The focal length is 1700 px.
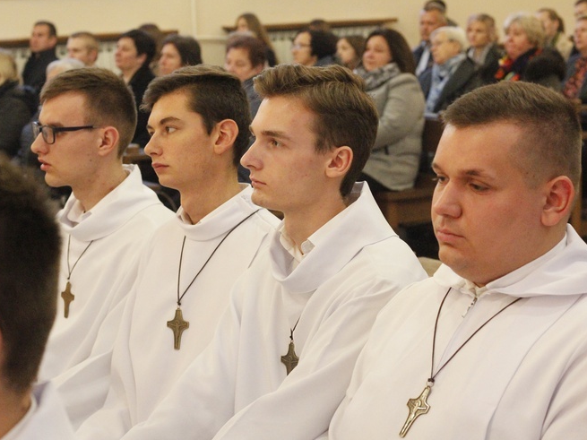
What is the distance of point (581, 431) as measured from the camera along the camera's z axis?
3.34m

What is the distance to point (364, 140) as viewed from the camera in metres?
5.14

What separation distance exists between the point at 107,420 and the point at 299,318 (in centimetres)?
111

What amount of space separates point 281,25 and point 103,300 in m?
15.3

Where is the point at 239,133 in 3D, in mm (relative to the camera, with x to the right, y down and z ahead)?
(-195, -313, 6160)

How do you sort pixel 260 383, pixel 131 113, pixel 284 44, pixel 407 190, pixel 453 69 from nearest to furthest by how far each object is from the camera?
1. pixel 260 383
2. pixel 131 113
3. pixel 407 190
4. pixel 453 69
5. pixel 284 44

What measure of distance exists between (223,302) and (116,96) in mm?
1710

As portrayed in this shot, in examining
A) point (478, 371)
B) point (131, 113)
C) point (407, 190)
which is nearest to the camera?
point (478, 371)

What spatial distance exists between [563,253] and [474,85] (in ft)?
34.8

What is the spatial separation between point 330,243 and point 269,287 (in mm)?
408

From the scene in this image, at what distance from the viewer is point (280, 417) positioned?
14.4ft

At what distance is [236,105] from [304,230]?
132 centimetres

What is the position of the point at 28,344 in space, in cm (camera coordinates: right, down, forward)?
(-35, 17, 226)

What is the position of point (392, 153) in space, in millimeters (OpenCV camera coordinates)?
(700, -471, 12035)

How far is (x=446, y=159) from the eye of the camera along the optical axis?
387 centimetres

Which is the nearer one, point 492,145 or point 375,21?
point 492,145

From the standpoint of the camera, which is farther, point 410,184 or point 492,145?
point 410,184

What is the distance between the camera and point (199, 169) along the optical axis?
234 inches

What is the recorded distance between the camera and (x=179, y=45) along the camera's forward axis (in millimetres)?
14017

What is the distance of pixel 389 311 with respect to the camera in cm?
433

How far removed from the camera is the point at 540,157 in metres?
3.72

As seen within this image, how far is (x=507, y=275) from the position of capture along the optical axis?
3.75 metres

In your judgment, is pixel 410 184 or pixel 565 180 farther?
pixel 410 184
